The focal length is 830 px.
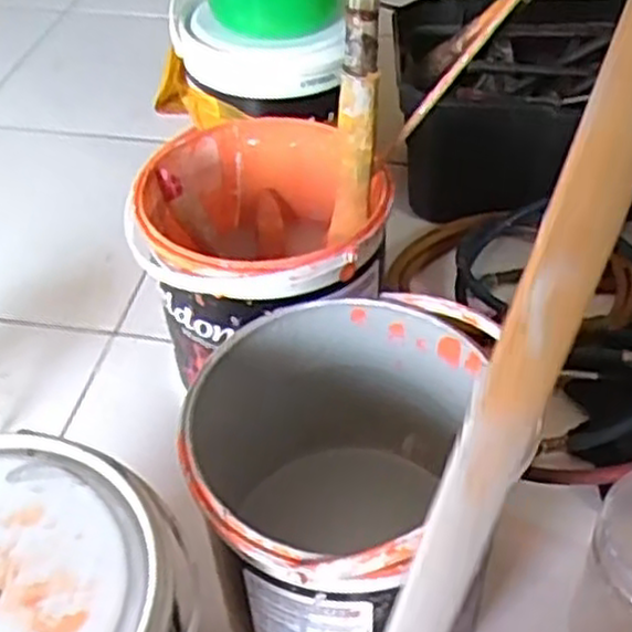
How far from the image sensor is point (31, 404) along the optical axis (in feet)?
2.24

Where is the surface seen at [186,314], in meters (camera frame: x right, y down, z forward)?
(-0.091, -0.001, 0.591)

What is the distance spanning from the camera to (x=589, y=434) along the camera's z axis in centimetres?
60.4

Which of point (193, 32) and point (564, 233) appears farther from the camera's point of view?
point (193, 32)

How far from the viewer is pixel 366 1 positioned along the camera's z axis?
48.8 cm

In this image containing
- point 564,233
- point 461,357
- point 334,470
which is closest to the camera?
point 564,233

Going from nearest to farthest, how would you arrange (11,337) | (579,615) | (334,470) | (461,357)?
(461,357), (579,615), (334,470), (11,337)

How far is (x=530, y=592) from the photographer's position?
54.8 cm

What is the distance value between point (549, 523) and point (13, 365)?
442 millimetres

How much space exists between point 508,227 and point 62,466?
1.672 ft

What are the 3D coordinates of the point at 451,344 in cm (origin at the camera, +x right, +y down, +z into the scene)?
(8.0, 1.7, 48.6)

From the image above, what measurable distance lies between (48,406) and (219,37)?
34.7 centimetres

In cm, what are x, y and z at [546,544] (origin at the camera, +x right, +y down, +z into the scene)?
(16.2, 16.0, 57.0)

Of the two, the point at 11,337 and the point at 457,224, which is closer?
the point at 11,337

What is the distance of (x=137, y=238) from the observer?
569 millimetres

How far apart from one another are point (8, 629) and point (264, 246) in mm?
403

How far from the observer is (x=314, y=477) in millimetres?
633

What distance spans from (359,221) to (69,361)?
0.29 meters

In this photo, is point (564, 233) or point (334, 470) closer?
point (564, 233)

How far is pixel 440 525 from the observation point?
0.22 metres

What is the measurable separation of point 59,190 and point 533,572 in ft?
2.23

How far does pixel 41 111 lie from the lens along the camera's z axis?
1.08 m

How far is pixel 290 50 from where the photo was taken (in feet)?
2.37
